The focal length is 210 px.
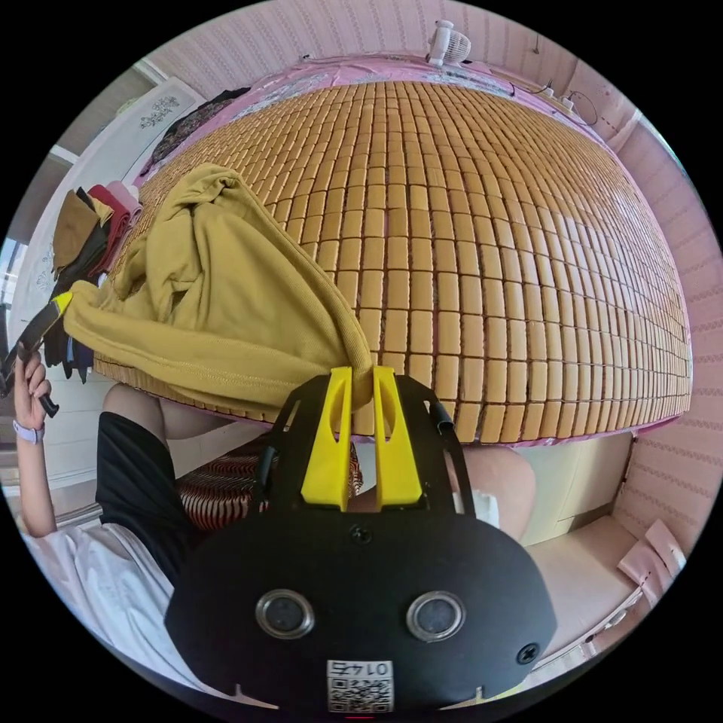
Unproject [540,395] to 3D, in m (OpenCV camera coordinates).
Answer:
(0.162, 0.025, 0.153)

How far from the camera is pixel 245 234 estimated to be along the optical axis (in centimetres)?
17.2

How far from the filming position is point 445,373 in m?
0.168

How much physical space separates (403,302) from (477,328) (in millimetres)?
68

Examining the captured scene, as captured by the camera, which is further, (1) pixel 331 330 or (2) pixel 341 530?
(1) pixel 331 330

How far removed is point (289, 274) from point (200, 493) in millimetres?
345

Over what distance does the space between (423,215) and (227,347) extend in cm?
22.5

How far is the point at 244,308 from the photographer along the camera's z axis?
175mm

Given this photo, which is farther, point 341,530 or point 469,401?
point 469,401

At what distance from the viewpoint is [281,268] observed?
16.3cm

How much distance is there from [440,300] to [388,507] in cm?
16.4

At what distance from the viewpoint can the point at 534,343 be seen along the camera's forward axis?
156 millimetres

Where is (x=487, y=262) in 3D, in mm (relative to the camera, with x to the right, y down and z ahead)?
(117, -99, 164)

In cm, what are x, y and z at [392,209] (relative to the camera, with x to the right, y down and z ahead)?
(2.9, -16.1, 17.9)

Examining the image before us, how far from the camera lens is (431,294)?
0.563 feet

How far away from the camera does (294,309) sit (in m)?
0.166

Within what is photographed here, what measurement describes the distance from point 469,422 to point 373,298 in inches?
5.34

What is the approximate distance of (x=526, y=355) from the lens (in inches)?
6.23

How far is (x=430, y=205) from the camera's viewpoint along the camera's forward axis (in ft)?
0.576

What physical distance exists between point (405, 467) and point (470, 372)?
0.128m
